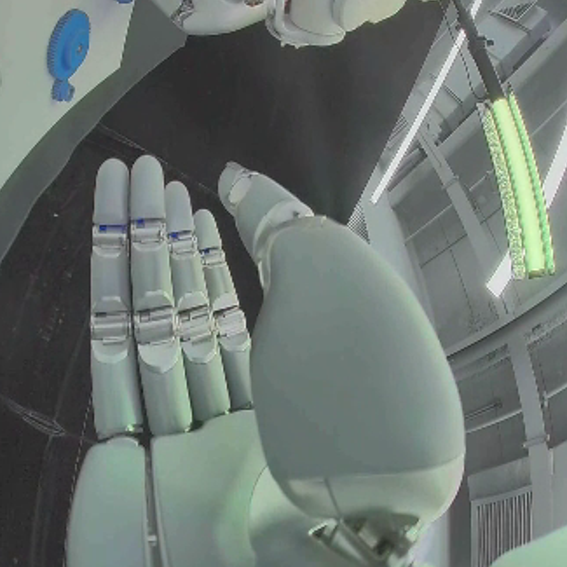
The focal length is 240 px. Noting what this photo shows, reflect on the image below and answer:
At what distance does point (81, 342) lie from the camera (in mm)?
573

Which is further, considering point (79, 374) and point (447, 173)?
point (447, 173)

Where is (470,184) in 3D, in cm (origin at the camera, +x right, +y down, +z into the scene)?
(227.2, -92.6, 223.5)

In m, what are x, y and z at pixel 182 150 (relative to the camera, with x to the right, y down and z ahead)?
(-0.465, -0.488, 0.955)

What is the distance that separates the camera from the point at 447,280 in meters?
2.302

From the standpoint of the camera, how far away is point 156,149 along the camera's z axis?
89.2 centimetres

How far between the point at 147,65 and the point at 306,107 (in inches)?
32.76

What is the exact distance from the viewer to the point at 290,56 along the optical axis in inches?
34.21

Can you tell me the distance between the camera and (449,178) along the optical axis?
2068 millimetres

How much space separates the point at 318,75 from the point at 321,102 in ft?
0.361

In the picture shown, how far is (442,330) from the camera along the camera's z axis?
2274 mm

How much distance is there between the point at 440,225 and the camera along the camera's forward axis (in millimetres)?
2407

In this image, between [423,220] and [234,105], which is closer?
[234,105]

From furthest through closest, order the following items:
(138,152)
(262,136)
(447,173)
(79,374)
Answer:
1. (447,173)
2. (262,136)
3. (138,152)
4. (79,374)

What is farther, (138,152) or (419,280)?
(419,280)

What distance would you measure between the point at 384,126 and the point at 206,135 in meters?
1.011

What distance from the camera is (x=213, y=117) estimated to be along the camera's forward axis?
3.044 feet

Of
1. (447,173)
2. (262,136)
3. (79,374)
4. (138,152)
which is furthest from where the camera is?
(447,173)

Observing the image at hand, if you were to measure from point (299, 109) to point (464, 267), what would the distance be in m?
2.301

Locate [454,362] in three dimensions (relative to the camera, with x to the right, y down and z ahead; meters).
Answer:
(1.474, 0.556, 1.696)

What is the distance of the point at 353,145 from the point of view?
1.227 meters

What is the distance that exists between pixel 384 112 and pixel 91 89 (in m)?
1.400

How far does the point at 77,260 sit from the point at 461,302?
3.070 metres
